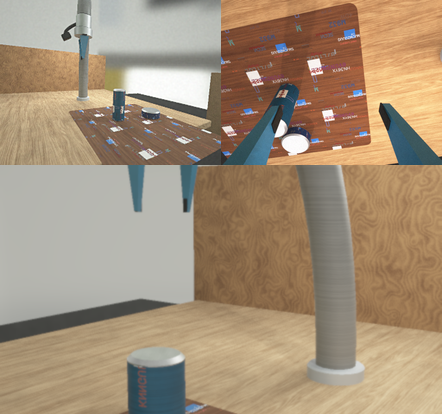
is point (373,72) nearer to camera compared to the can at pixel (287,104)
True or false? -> False
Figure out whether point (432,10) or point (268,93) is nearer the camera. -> Point (432,10)
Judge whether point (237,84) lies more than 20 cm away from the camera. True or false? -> True
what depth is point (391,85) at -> 39.6 cm
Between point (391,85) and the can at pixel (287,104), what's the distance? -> 26.3 cm
